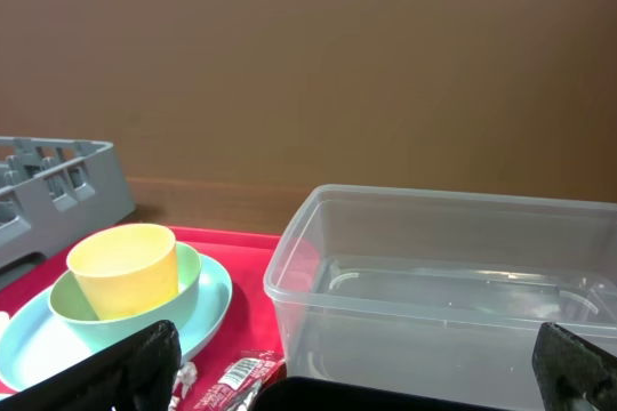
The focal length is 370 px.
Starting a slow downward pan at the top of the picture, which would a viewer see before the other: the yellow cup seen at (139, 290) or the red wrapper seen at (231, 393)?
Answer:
the yellow cup
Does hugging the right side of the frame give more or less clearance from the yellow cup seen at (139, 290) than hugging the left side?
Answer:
more
